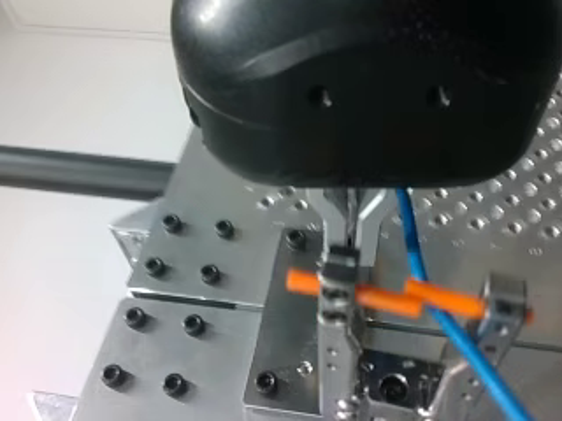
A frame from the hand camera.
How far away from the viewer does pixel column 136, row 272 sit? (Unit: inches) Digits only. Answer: 11.3
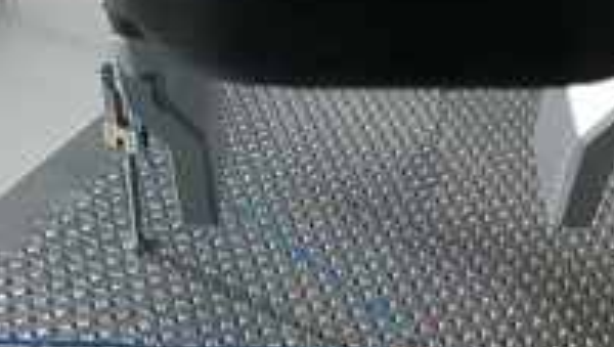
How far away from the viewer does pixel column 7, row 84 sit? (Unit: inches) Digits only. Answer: 80.2
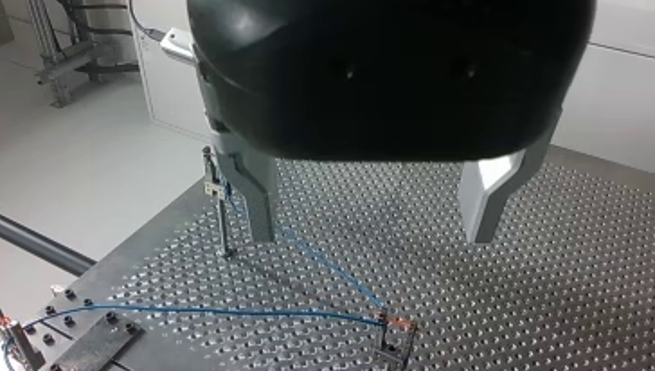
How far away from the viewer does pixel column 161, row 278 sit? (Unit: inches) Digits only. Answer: 27.6
